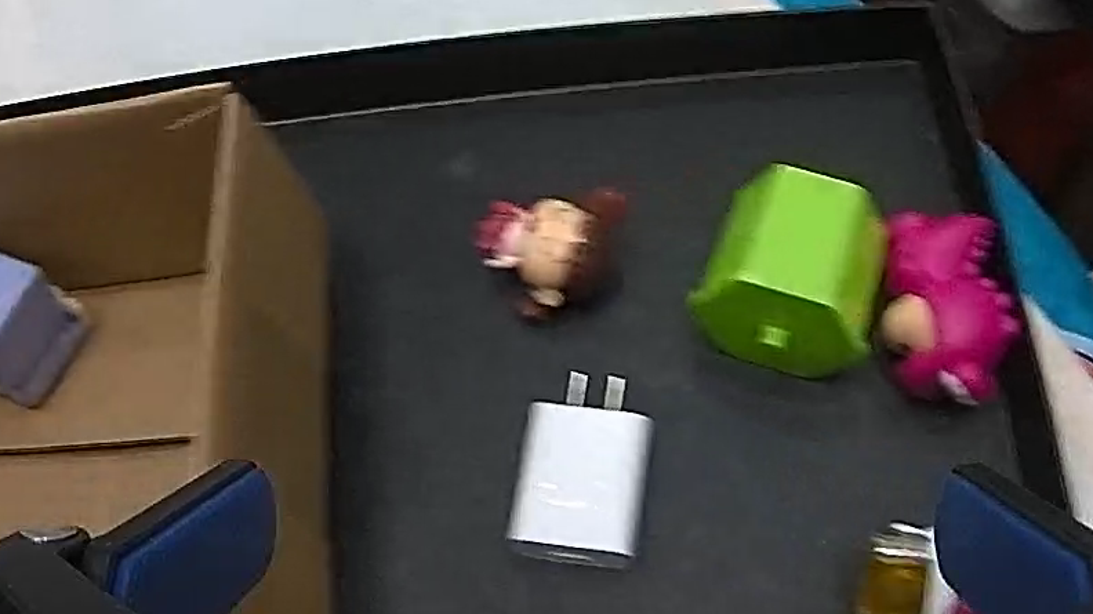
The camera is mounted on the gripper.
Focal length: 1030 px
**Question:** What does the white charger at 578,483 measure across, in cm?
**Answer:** 4.0

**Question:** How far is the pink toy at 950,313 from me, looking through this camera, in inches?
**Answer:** 12.6

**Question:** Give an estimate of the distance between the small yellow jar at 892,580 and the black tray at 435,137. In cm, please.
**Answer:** 24.1

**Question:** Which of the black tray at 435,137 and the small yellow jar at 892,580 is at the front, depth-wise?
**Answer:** small yellow jar

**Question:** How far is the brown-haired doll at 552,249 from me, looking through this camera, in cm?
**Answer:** 34.4

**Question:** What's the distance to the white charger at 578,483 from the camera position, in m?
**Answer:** 0.311

